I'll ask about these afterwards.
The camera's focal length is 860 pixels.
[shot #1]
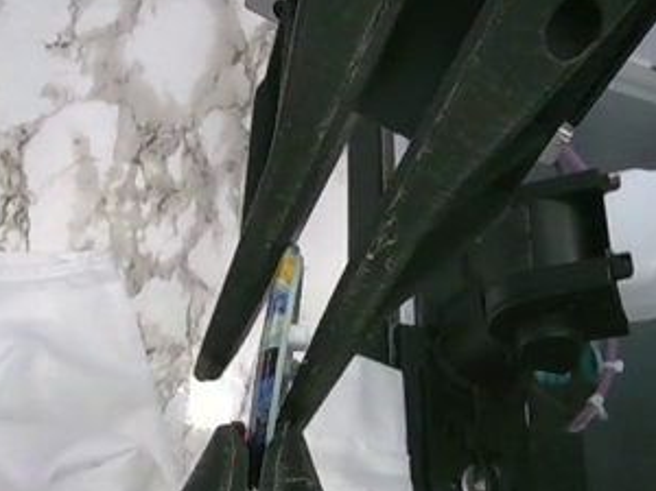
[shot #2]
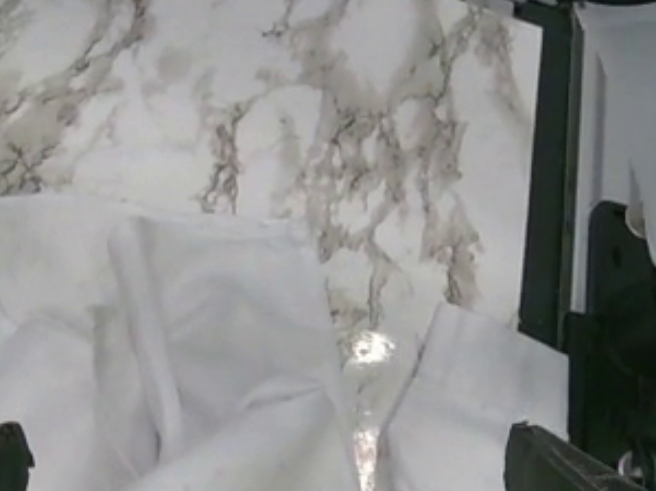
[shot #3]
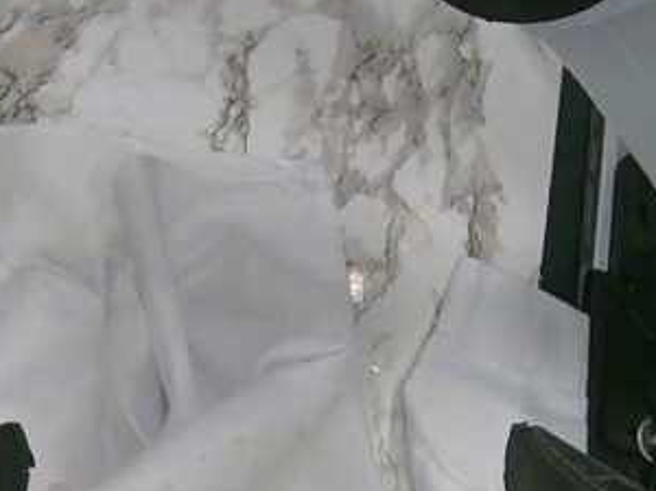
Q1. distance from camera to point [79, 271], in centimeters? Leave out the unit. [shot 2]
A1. 48.2

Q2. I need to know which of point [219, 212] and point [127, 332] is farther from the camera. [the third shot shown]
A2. point [219, 212]

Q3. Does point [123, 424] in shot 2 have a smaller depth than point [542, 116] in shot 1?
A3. no

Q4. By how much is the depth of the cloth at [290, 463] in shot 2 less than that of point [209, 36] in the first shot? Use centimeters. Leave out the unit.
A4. 20.0

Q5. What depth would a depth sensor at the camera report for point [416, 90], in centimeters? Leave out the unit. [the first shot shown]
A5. 17.2

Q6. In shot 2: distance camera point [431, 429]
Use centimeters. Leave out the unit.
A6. 48.9

